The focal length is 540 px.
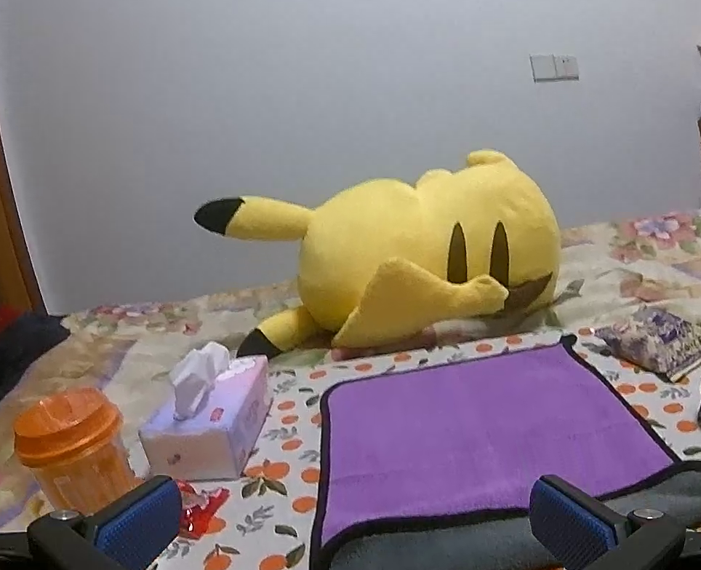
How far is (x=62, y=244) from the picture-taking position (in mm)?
1840

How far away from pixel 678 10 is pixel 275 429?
2083 millimetres

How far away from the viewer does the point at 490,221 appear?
73.2cm

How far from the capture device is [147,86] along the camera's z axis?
1.696 meters

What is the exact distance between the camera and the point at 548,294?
0.765 metres

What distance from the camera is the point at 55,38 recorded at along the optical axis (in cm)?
162.7

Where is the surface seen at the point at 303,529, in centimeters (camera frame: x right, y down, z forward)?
(-3.7, 18.5, 38.2)

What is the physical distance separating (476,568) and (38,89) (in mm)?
2070

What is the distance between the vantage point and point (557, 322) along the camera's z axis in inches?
29.15

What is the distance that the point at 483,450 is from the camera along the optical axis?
1.443 feet

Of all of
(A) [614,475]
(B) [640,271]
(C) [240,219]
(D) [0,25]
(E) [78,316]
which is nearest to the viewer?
(A) [614,475]

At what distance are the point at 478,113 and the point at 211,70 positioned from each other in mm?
900

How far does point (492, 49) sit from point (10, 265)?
1838 mm

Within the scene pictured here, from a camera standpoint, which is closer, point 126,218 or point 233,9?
point 233,9

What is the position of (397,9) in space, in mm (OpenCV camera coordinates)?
(150, -929, 1643)

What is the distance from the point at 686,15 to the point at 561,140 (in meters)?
0.789

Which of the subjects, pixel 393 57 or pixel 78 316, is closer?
pixel 78 316

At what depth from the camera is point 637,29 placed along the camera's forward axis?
1.629 m

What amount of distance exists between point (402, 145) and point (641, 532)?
1.765m

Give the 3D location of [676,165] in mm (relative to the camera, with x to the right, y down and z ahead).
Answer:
(1227, -492, 1760)

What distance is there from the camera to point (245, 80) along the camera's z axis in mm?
1701

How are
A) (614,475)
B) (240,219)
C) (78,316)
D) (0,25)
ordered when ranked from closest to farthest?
(614,475), (240,219), (78,316), (0,25)

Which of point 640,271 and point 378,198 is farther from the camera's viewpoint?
point 640,271
